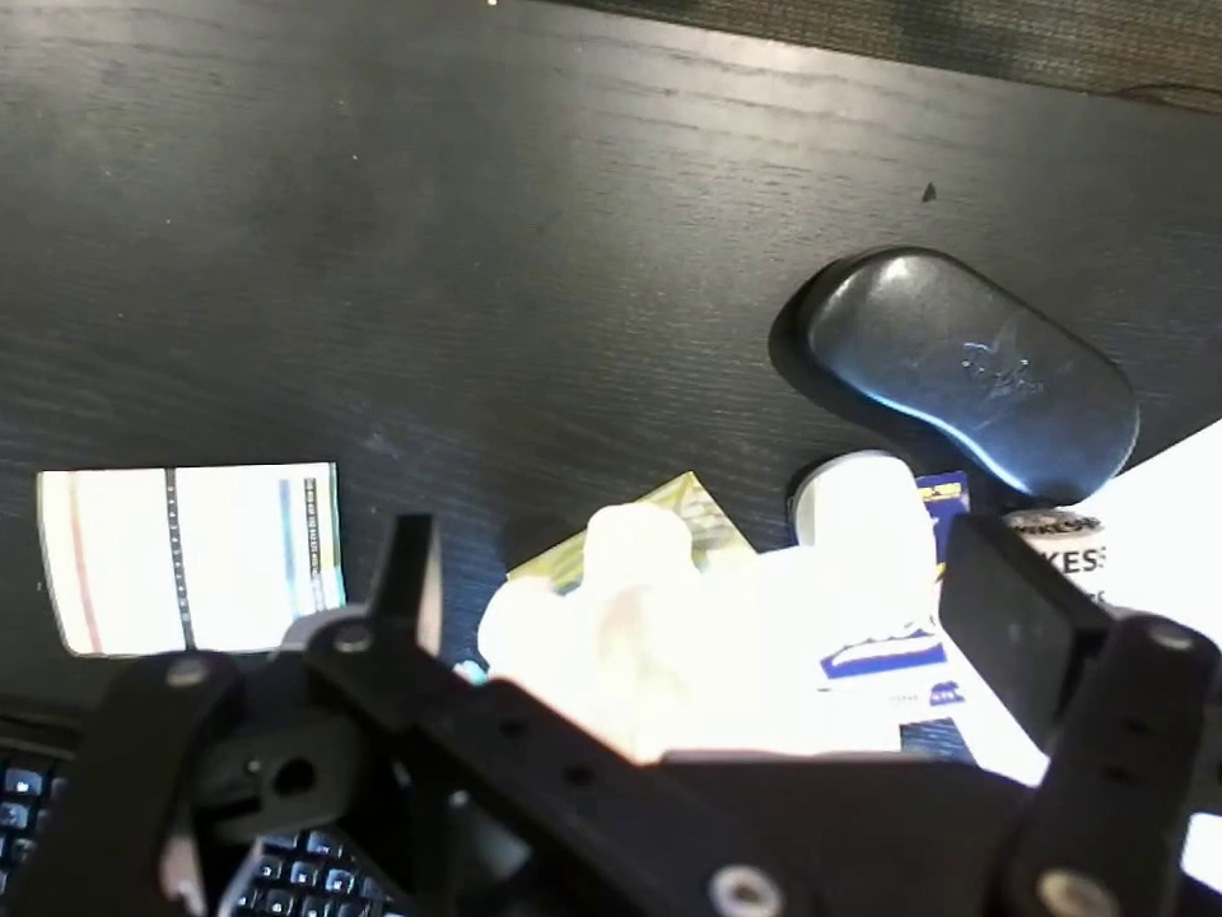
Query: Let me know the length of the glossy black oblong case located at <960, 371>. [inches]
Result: 6.6 inches
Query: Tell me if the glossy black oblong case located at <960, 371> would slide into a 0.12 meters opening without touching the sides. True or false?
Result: true
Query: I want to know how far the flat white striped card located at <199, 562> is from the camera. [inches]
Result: 18.9 inches
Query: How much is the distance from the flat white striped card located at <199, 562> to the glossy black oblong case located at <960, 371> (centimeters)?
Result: 38.0 centimeters
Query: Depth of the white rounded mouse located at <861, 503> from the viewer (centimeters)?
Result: 45.7 centimeters
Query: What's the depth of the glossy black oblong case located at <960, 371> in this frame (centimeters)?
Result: 42.5 centimeters
